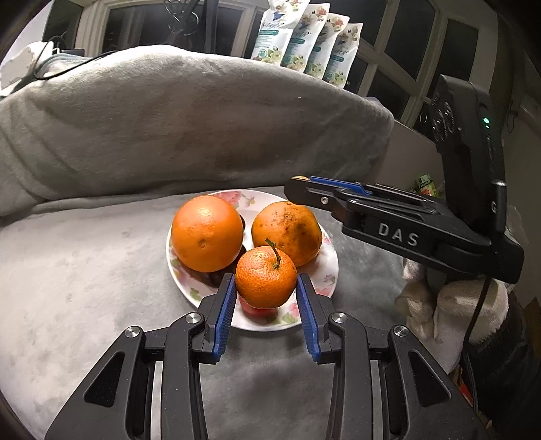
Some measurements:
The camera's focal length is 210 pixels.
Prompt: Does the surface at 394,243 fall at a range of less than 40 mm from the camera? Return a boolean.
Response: False

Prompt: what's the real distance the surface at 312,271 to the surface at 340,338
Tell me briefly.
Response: 147 mm

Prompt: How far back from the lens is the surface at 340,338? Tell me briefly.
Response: Estimated at 71 mm.

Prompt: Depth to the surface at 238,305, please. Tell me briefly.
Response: It's 168 mm away.

